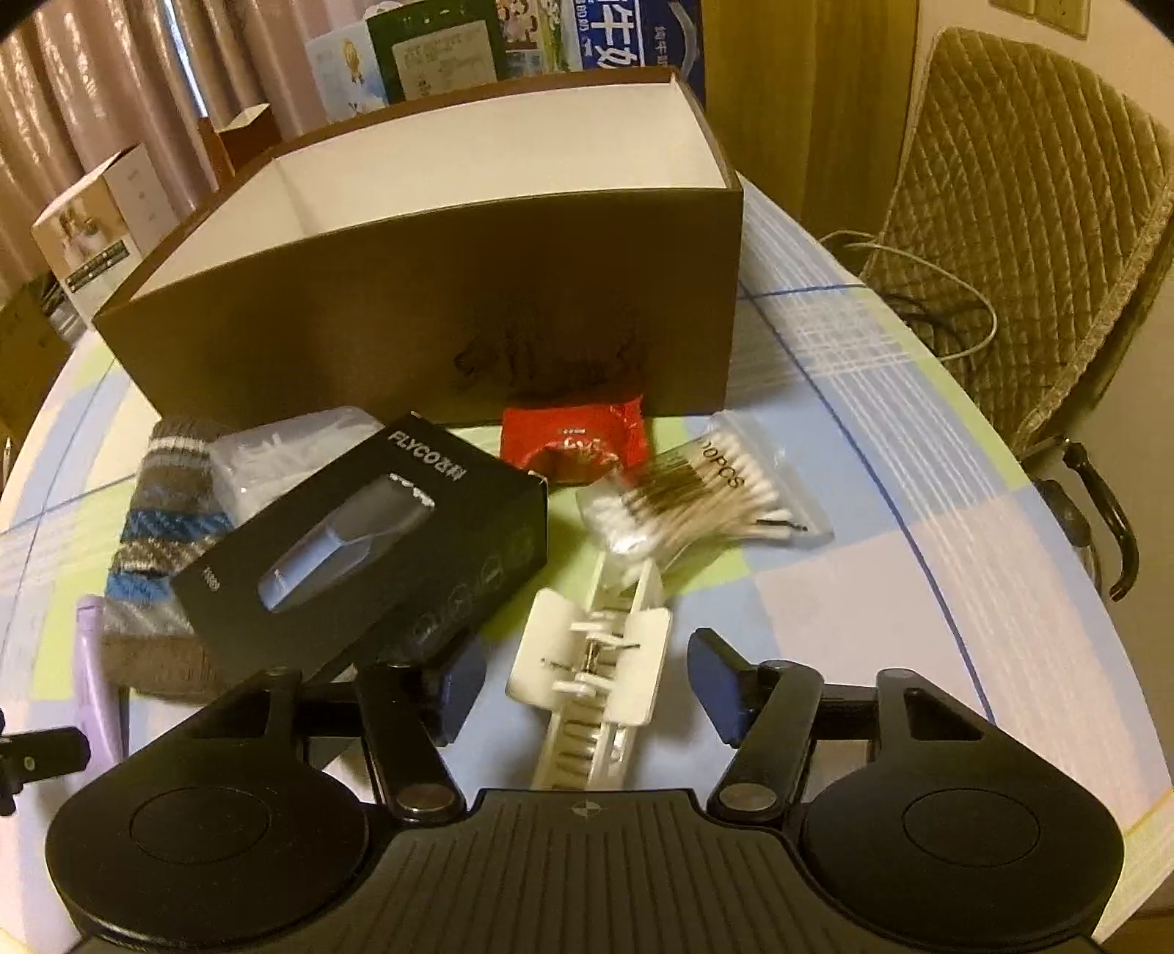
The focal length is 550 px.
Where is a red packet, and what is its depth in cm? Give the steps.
Location: (569, 445)
Endpoints: (501, 449), (645, 438)
Span in the image = √((645 − 501)² + (449 − 438)²) = 144 px
Physical span ≈ 6.4 cm
Distance = focal length × physical span / span in the image = 550 × 6.4 / 144 = 24.4 cm
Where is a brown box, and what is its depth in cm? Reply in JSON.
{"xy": [458, 256], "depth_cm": 19.0}
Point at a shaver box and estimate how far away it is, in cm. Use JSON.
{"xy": [389, 555], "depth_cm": 17.0}
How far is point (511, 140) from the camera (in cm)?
34.7
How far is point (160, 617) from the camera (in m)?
0.19
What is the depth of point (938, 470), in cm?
22.5
